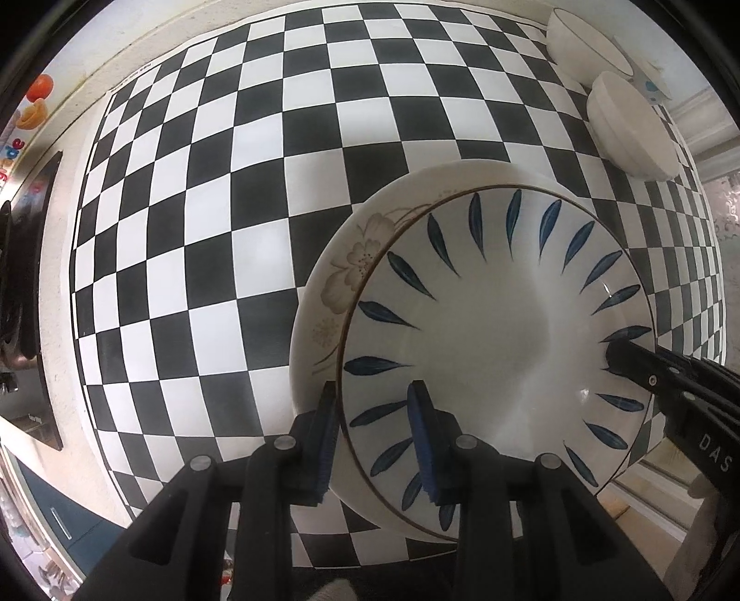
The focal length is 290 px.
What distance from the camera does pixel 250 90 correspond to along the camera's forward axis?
0.152 m

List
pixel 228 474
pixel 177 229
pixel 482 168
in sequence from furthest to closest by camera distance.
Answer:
pixel 177 229, pixel 482 168, pixel 228 474

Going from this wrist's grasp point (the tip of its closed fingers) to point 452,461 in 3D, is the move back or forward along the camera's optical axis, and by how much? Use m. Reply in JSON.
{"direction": "back", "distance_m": 0.061}

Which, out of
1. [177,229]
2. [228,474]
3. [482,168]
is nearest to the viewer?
[228,474]

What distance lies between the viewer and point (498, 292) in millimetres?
134

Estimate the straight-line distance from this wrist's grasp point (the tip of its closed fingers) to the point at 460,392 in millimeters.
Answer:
46

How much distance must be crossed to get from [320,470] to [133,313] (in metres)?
0.177

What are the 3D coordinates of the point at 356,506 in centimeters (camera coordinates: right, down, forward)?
(-0.6, 8.5, 10.3)

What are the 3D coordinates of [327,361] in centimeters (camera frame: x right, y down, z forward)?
(-1.7, 2.0, 10.8)

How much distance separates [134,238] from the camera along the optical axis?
0.148m

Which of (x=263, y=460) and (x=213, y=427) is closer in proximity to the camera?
(x=263, y=460)

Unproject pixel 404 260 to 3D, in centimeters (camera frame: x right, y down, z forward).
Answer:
(1.4, -2.1, 11.6)

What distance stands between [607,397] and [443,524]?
12.1 cm

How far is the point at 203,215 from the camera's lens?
15.2cm

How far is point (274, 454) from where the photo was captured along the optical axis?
0.068 meters

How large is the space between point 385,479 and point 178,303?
0.514 feet

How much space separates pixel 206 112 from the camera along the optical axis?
14.8 centimetres

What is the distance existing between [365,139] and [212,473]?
187 mm

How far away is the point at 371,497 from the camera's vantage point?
4.08 inches

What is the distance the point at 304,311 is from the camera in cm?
10.6

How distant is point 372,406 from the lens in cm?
11.6

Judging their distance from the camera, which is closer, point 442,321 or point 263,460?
point 263,460

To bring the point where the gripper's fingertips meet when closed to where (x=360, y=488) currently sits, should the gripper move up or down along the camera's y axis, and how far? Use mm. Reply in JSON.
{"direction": "down", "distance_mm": 40}

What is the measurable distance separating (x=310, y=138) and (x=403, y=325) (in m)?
0.132

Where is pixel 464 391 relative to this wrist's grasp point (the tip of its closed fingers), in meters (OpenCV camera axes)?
(0.048, 0.006, 0.006)

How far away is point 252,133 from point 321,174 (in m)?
0.063
